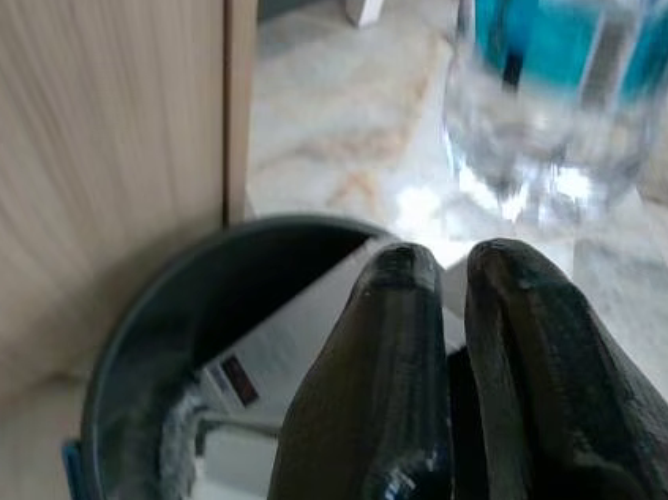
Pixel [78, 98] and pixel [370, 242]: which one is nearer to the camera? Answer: Pixel [78, 98].
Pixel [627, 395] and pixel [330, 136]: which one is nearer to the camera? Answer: Pixel [627, 395].
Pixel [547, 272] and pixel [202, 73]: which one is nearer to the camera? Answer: Pixel [547, 272].
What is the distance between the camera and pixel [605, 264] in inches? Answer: Roughly 33.9 in.
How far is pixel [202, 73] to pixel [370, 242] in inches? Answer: Roughly 8.2 in.
